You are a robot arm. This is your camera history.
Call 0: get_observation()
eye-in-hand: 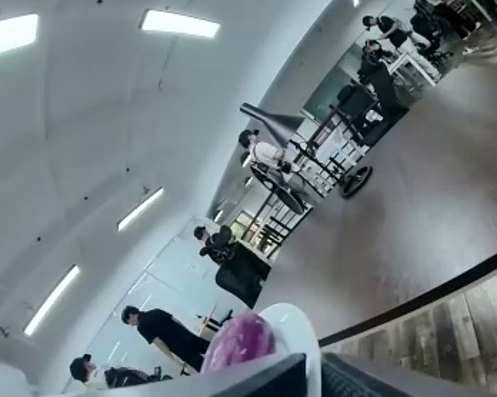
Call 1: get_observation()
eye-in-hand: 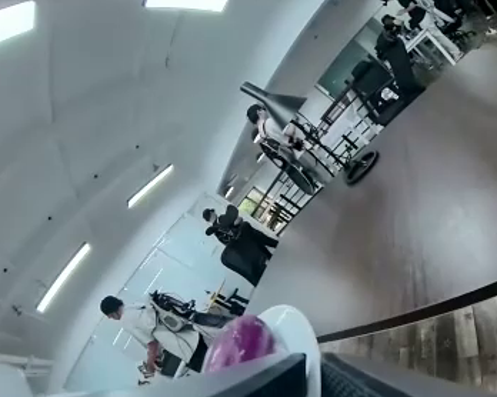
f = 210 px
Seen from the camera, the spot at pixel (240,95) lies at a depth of 428.5 cm.
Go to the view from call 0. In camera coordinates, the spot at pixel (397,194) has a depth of 40.3 cm.
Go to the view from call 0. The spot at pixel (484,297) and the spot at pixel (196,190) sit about 592.0 cm from each other.
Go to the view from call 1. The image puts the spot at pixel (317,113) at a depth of 485.0 cm.
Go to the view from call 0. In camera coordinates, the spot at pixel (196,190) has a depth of 589.9 cm.
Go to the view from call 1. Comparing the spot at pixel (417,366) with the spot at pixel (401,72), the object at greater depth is the spot at pixel (401,72).
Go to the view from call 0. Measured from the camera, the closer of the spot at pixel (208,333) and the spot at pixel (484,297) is the spot at pixel (484,297).
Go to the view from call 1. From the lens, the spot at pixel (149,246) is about 500.1 cm away.
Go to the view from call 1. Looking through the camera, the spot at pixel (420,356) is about 57.1 cm away.
